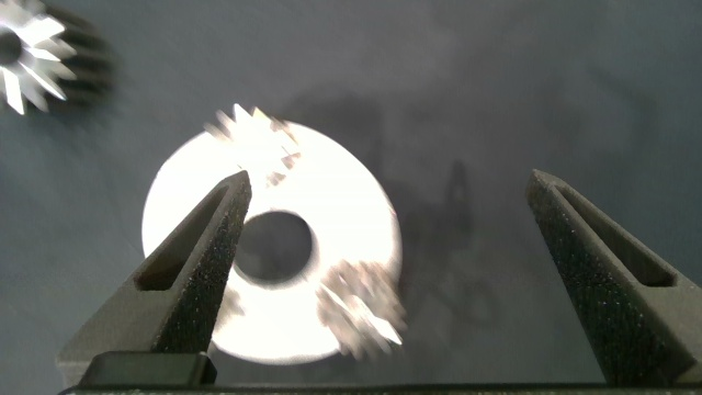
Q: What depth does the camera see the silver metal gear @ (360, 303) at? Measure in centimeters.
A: About 21.2 cm from the camera.
